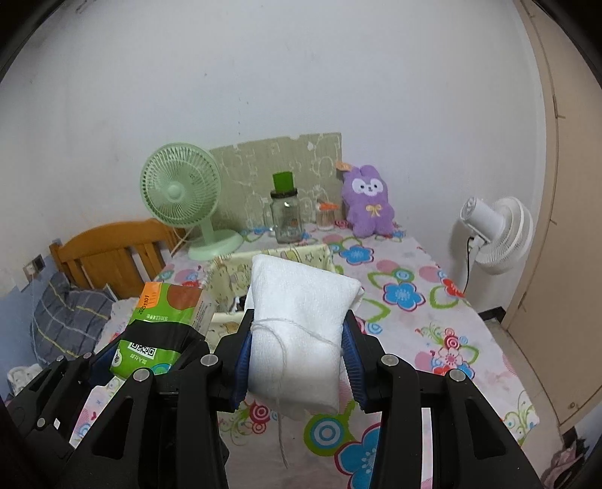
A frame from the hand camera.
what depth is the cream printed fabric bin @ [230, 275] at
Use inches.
15.6
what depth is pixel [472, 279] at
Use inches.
35.4
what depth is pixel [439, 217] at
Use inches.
29.0
